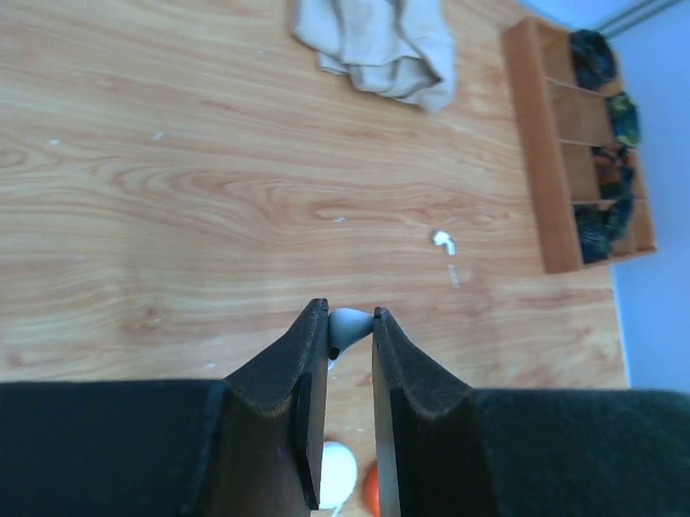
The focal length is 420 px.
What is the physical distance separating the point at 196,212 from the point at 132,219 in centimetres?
4.5

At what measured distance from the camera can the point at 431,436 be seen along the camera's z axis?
41mm

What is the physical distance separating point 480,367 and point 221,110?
374 millimetres

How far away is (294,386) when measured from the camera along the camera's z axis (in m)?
0.077

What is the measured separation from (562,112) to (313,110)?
0.415 m

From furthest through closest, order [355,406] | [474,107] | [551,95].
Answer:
[551,95]
[474,107]
[355,406]

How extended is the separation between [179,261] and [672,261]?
0.763 meters

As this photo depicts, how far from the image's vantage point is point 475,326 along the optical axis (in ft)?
1.571

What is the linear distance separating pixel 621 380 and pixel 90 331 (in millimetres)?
722

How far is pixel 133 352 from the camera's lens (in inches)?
11.09

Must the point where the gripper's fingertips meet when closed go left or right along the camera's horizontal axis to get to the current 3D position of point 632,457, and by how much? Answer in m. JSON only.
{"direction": "right", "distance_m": 0.021}

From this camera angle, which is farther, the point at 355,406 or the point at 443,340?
the point at 443,340

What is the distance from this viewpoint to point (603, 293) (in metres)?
0.660

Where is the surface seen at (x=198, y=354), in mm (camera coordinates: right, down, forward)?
(-111, 67, 306)

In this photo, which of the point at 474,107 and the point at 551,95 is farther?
the point at 551,95

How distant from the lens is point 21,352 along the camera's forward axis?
24.8cm

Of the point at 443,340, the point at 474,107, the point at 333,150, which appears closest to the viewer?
the point at 333,150

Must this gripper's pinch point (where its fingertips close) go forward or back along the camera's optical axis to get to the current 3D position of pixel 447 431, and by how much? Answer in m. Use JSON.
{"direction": "back", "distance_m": 0.114}

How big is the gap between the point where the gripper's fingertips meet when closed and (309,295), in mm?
218

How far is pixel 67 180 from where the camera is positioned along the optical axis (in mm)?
274

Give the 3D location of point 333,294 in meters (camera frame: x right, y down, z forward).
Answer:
(-0.016, 0.029, 0.377)

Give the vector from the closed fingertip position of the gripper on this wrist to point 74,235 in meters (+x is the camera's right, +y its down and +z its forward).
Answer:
(-0.180, -0.036, 0.122)

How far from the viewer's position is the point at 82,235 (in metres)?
0.274

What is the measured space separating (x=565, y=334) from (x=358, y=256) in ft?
1.181

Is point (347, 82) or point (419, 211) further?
point (419, 211)

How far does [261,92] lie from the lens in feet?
1.195

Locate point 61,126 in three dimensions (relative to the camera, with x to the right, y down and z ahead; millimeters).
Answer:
(-192, -90, 276)
